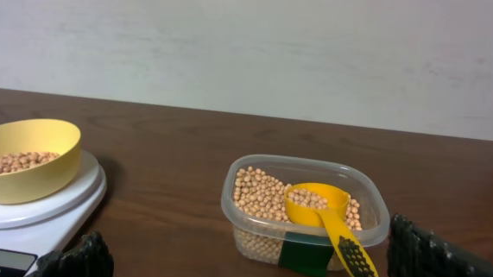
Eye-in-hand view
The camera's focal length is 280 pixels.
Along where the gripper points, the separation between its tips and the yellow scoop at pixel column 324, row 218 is 0.131 m.
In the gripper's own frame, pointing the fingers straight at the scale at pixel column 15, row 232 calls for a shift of 0.222 m to the left and 0.112 m down.
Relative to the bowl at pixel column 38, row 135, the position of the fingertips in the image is lower.
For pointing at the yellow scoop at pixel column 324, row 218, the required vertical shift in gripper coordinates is down.
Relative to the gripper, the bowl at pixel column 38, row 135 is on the left.
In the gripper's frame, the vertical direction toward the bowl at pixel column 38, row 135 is down.
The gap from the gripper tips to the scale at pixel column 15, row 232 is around 0.286 m.
